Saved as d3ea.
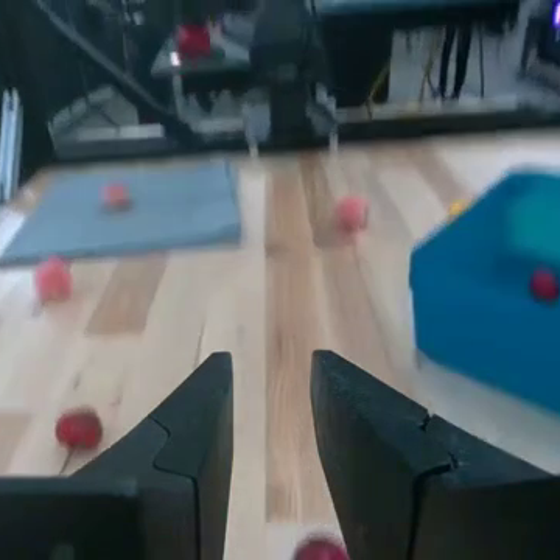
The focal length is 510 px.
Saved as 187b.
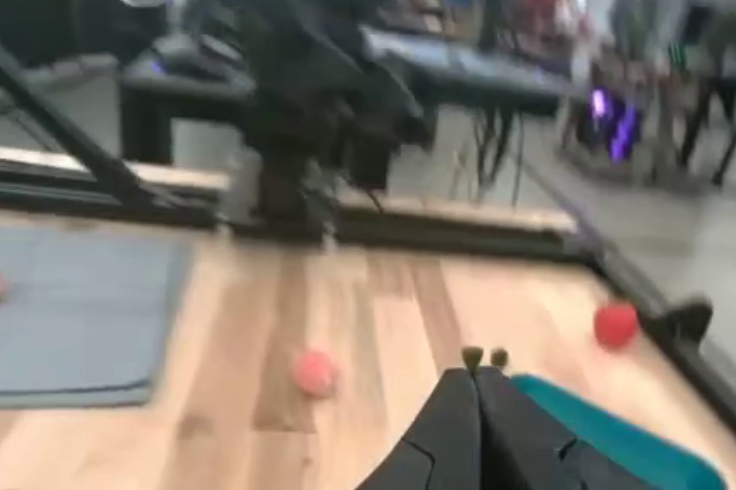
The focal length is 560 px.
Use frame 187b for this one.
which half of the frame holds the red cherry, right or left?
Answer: Right
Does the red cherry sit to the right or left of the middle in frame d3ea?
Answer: Left
